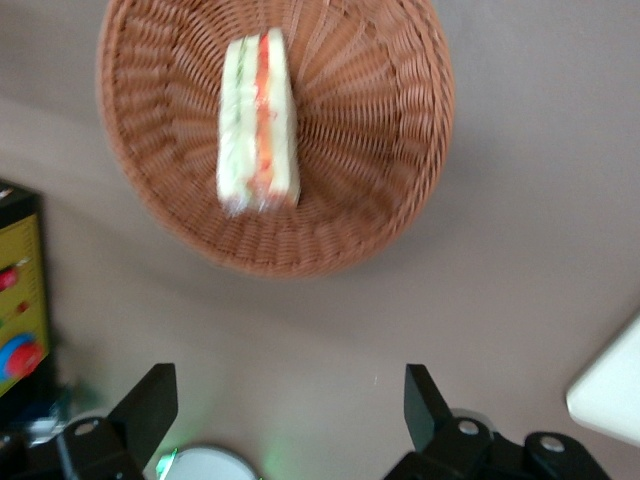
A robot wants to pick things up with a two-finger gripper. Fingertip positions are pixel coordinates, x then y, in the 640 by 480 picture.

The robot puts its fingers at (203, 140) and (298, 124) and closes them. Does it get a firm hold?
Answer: No

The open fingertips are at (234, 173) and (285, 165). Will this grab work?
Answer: No

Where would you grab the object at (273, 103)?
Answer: [[213, 175], [308, 163]]

